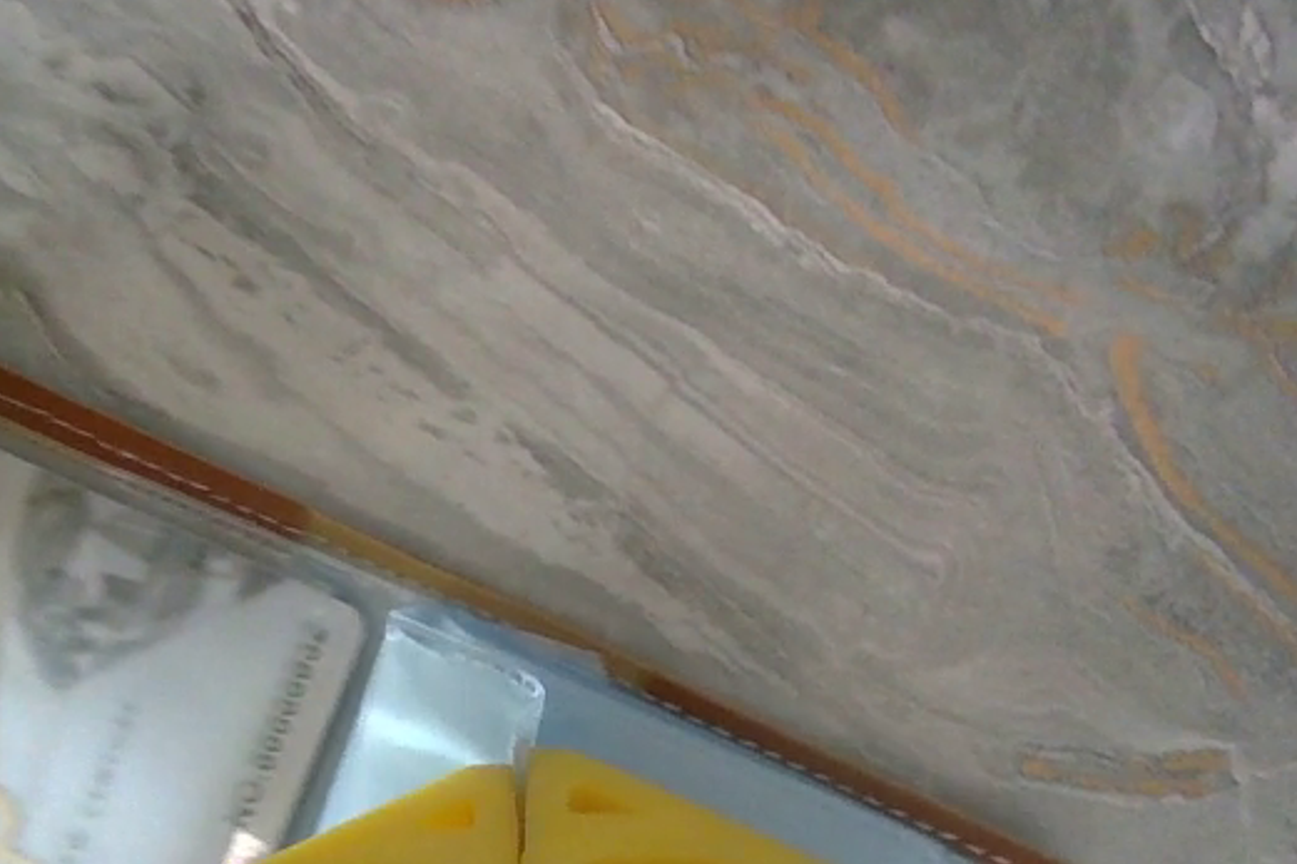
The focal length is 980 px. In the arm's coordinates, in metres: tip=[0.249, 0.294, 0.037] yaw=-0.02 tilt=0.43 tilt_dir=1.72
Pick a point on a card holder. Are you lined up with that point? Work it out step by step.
Card holder: at (125, 671)
Where the gripper would land: (533, 732)
Error right in the picture ≈ -0.048 m
Error up in the picture ≈ 0.009 m
Picture right, in the arm's axes = (cos(yaw), sin(yaw)) = (cos(-0.02), sin(-0.02)) = (1.000, -0.020)
Picture up, in the arm's axes = (-sin(yaw), cos(yaw)) = (0.020, 1.000)
Move = error right × picture right + error up × picture up = -0.048 × (1.000, -0.020) + 0.009 × (0.020, 1.000) = (-0.048, 0.010) m
New position = tip + move = (0.249, 0.294) + (-0.048, 0.010) = (0.201, 0.304) m
Distance to move = √((-0.048)² + 0.010²) = 0.049 m
Lined up (within 0.02 m)? 0.049 ≥ 0.02, so no
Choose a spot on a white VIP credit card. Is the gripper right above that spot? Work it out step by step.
White VIP credit card: at (75, 715)
Where the gripper would land: (533, 732)
Error right in the picture ≈ -0.054 m
Error up in the picture ≈ 0.004 m
Picture right, in the arm's axes = (cos(yaw), sin(yaw)) = (cos(-0.02), sin(-0.02)) = (1.000, -0.020)
Picture up, in the arm's axes = (-sin(yaw), cos(yaw)) = (0.020, 1.000)
Move = error right × picture right + error up × picture up = -0.054 × (1.000, -0.020) + 0.004 × (0.020, 1.000) = (-0.054, 0.005) m
New position = tip + move = (0.249, 0.294) + (-0.054, 0.005) = (0.195, 0.299) m
Distance to move = √((-0.054)² + 0.005²) = 0.054 m
Lined up (within 0.02 m)? 0.054 ≥ 0.02, so no
